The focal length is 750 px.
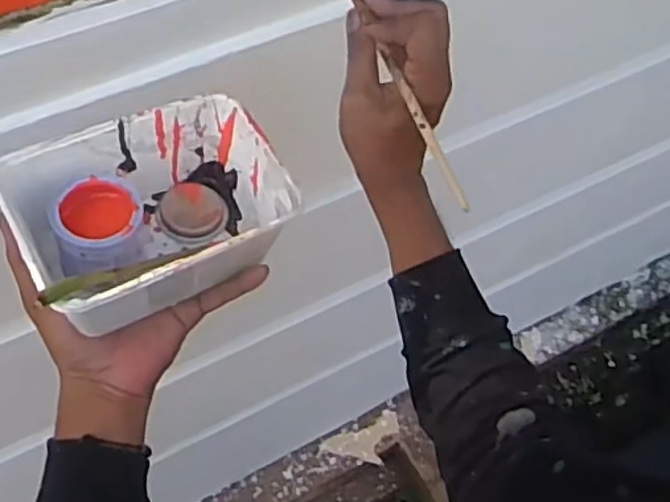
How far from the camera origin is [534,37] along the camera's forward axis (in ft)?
3.476

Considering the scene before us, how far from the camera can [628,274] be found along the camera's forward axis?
1863mm

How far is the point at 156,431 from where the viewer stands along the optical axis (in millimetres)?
1322

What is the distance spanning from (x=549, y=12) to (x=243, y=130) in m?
0.686

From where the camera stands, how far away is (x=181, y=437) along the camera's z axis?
133.6 cm

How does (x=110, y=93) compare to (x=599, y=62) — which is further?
(x=599, y=62)

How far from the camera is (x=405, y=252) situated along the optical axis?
55.2 centimetres

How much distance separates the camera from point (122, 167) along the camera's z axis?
20.52 inches

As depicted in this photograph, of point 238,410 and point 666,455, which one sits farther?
point 666,455

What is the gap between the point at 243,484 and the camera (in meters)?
1.678

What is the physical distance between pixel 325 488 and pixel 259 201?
134.4 cm

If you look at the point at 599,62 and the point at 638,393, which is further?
the point at 638,393

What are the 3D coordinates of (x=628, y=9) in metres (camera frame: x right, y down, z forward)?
(0.423, -0.347, 1.074)

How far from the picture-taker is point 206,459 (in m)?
1.666

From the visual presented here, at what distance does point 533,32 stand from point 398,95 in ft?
2.023

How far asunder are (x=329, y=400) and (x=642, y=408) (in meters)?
0.894

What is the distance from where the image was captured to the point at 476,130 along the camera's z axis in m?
1.120

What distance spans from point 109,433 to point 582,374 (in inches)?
63.85

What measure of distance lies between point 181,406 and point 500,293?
0.803 meters

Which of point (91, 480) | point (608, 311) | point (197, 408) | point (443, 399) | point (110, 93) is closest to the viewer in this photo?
point (91, 480)

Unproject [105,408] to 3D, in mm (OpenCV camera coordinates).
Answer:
(-155, 107, 504)

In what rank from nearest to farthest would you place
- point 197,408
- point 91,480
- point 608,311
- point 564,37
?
point 91,480 < point 564,37 < point 197,408 < point 608,311

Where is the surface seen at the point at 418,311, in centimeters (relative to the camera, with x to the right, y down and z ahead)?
(6.1, 4.4, 55.1)
